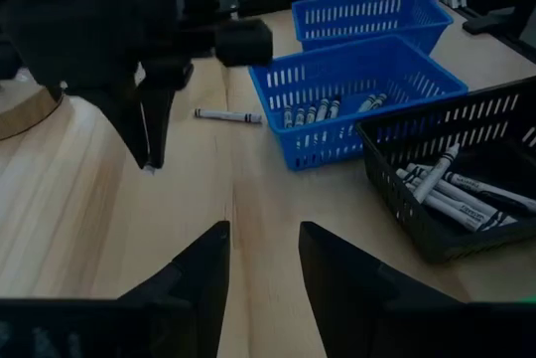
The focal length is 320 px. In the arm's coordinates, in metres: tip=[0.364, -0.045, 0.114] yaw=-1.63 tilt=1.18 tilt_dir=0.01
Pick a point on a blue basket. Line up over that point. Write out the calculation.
Blue basket: pixel (354, 89)
Where the gripper would land: below the picture
Offset right in the picture: about 0.099 m
Offset up in the picture: about 0.246 m
Picture right, in the arm's axes = (cos(yaw), sin(yaw)) = (cos(-1.63), sin(-1.63)) = (-0.059, -0.998)
Picture up, in the arm's axes = (-sin(yaw), cos(yaw)) = (0.998, -0.059)
Move = offset right * picture right + offset up * picture up = 0.099 * (-0.059, -0.998) + 0.246 * (0.998, -0.059) = (0.240, -0.113) m
Goal = tip + move = (0.364, -0.045) + (0.240, -0.113) = (0.604, -0.158) m
Distance to move = sqrt(0.240^2 + (-0.113)^2) = 0.265 m
Lined up already (within 0.02 m)? 0.265 >= 0.02, so no
